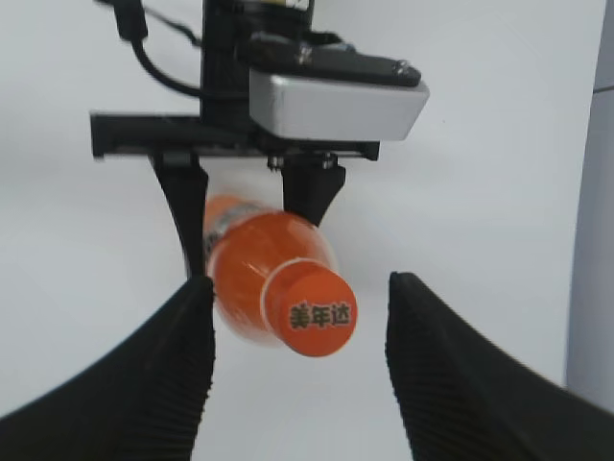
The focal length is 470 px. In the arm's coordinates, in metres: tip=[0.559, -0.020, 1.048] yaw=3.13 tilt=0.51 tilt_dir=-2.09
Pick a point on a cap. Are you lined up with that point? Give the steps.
Cap: pixel (313, 310)
Spot straight below the gripper: (267, 286)
Error right in the picture ≈ 0.014 m
Error up in the picture ≈ -0.008 m
Picture right, in the arm's axes = (cos(yaw), sin(yaw)) = (cos(3.13), sin(3.13)) = (-1.000, 0.012)
Picture up, in the arm's axes = (-sin(yaw), cos(yaw)) = (-0.012, -1.000)
Move = error right × picture right + error up × picture up = 0.014 × (-1.000, 0.012) + (-0.008) × (-0.012, -1.000) = (-0.014, 0.008) m
Goal = tip + move = (0.559, -0.020) + (-0.014, 0.008) = (0.545, -0.012) m
Length of the move = √((-0.014)² + 0.008²) = 0.016 m
Lined up (within 0.02 m)? 0.016 < 0.02, so yes
